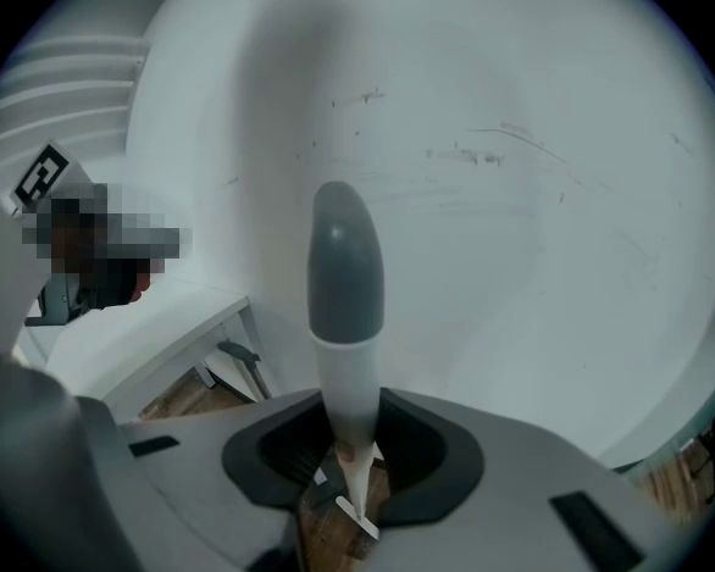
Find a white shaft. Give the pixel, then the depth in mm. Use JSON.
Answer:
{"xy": [347, 359], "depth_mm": 64}

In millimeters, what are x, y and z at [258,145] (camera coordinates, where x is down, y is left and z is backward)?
(-233, 161, -240)

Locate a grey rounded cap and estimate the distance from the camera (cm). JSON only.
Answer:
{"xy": [347, 266], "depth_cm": 5.5}

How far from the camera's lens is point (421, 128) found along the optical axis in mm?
166

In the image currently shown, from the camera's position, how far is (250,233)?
1.041 feet

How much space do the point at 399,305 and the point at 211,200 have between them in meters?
0.445

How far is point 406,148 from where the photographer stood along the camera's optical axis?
181mm

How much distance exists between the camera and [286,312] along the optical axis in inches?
14.42

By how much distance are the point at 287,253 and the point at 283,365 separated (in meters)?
0.332

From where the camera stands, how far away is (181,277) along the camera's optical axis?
0.537 meters

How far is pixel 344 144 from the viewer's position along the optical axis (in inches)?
7.96

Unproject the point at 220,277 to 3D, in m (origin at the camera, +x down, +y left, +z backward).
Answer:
(-0.025, 0.360, -0.417)

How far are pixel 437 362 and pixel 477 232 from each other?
20.9cm

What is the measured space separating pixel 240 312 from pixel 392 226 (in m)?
0.398

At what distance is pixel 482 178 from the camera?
16.5cm

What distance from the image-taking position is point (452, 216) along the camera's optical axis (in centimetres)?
19.4

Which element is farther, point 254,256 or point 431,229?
point 254,256

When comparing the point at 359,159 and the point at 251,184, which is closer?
the point at 359,159

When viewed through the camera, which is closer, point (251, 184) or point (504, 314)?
point (504, 314)
